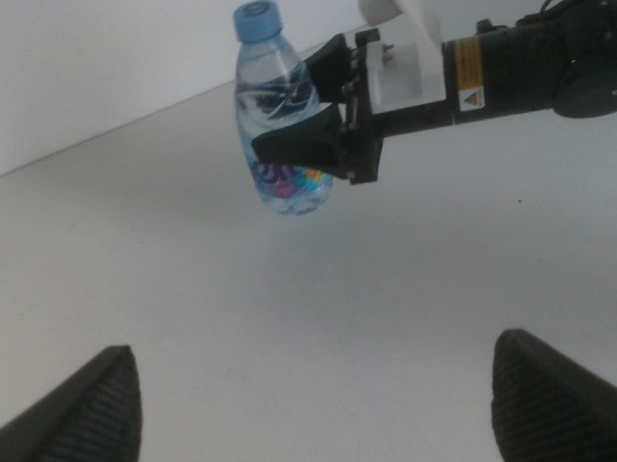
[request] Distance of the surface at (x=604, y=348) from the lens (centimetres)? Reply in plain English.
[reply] The distance from the camera to the surface at (x=604, y=348) is 42.4 cm.
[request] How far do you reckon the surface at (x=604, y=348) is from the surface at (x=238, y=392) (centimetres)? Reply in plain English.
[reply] The real-world distance between the surface at (x=604, y=348) and the surface at (x=238, y=392) is approximately 26.7 cm.
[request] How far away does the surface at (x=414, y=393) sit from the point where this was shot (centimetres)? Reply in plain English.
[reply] The scene depth at the surface at (x=414, y=393) is 41.5 cm.
